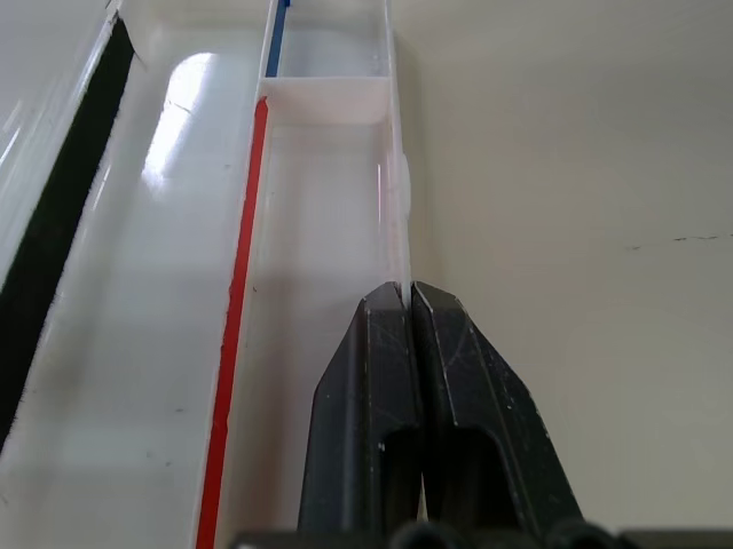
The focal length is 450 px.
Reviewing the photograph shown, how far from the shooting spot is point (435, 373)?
0.066 metres

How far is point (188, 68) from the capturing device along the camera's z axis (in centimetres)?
13.5

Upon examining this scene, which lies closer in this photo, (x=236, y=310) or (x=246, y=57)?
(x=236, y=310)

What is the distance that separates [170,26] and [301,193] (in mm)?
75

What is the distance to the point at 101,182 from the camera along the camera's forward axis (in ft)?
0.383

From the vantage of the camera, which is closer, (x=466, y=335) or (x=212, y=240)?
(x=466, y=335)

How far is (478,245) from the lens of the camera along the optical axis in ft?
0.356

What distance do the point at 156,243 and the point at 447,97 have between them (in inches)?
3.55

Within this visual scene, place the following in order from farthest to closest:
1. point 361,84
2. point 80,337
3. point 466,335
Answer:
point 361,84 → point 80,337 → point 466,335

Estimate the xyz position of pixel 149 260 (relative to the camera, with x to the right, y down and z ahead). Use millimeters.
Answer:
(-53, -4, 110)

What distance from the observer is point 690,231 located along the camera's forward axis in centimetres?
11.4

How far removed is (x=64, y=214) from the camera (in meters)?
0.111

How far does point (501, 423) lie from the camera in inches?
2.38

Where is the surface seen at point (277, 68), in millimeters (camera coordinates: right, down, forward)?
(-27, -64, 137)

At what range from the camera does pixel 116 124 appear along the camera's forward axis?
12.4 cm

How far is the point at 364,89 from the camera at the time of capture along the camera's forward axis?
0.409 feet

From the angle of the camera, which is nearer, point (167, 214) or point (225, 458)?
point (225, 458)

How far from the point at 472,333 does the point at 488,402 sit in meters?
0.014

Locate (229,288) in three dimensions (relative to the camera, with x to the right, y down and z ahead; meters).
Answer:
(-0.032, 0.003, 0.106)

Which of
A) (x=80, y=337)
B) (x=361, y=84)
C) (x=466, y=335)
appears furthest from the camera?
(x=361, y=84)

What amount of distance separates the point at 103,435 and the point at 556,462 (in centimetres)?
8.6

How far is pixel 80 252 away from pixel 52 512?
2.25 inches

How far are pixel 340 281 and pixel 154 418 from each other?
0.163 ft
